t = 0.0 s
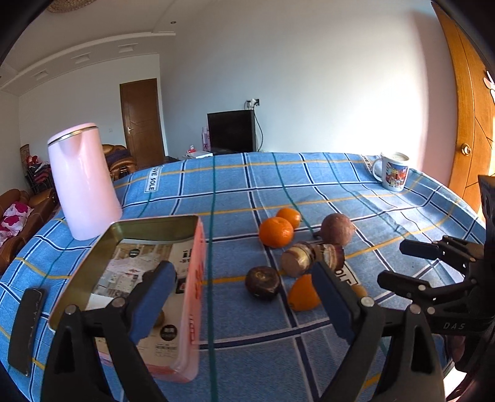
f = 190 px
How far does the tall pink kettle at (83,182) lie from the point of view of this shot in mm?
253 mm

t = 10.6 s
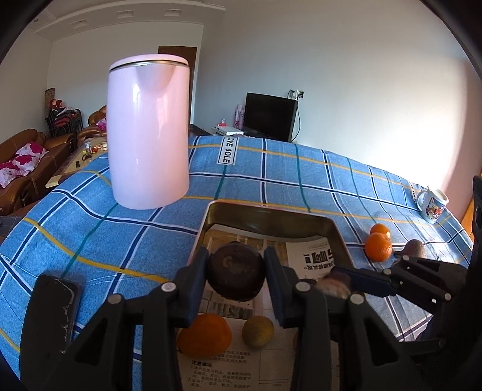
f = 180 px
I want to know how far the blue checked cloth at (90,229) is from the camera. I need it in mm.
191 mm

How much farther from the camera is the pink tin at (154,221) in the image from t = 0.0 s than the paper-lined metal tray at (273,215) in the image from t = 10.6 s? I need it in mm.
43 mm

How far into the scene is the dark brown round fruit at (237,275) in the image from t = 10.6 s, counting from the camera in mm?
101 mm

